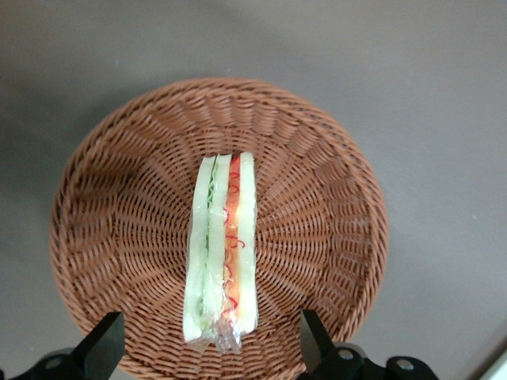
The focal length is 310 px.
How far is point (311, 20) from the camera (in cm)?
29.4
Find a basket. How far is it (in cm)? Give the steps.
Position in the image: (111, 199)
Opposite edges: (51, 228), (387, 228)
Apparent size = 387 - 51 = 336 px
True size ≈ 29.3 cm
Depth = focal length · true size / apparent size = 310 · 29.3 / 336 = 27.0 cm
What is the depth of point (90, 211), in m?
0.274
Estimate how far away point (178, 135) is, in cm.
29.1
